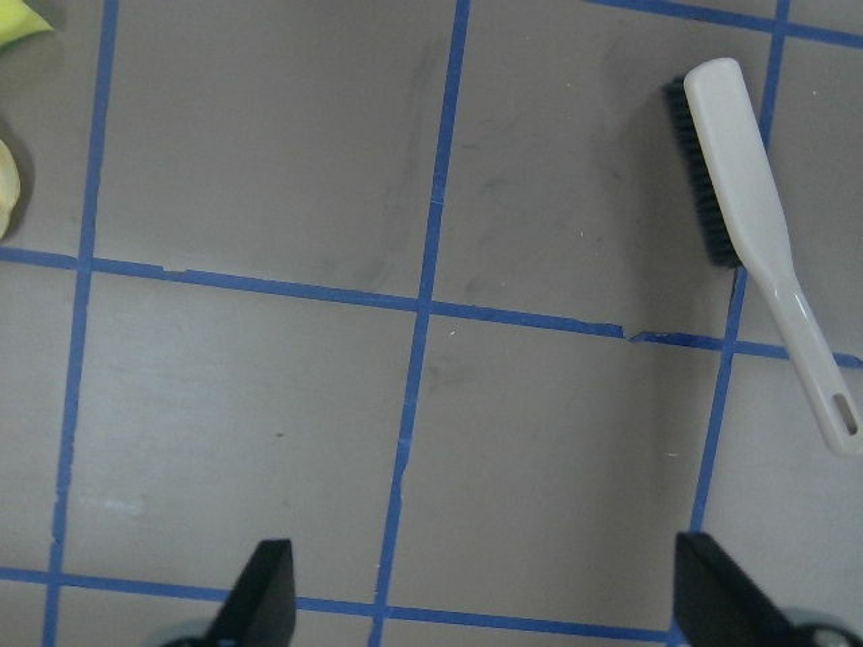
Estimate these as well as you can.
[INFO] fingertip-to-handle lateral offset: Right by 252 mm.
[INFO] approach-axis distance from the fingertips to the handle: 259 mm.
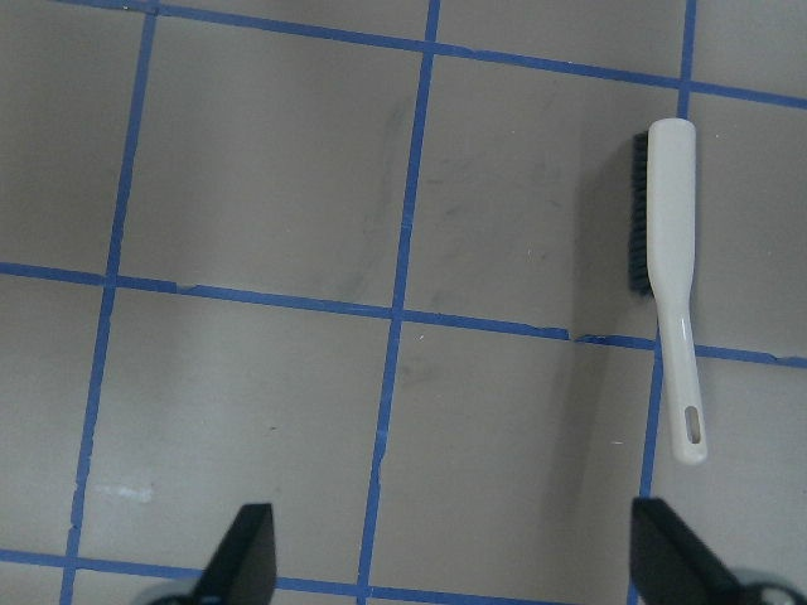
[INFO] fingertip-to-handle at (687,429) lateral offset: Right by 205 mm.
[INFO] approach-axis distance from the fingertips to the handle at (687,429): 286 mm.
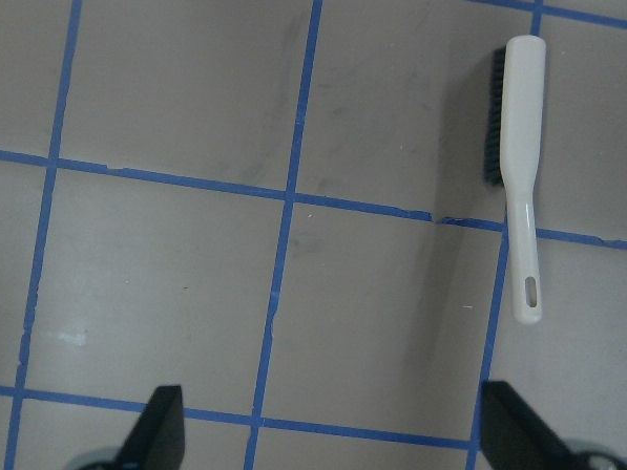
[INFO] fingertip-to-handle at (525,278) lateral offset: Right by 204 mm.
[INFO] approach-axis distance from the fingertips to the handle at (525,278): 291 mm.
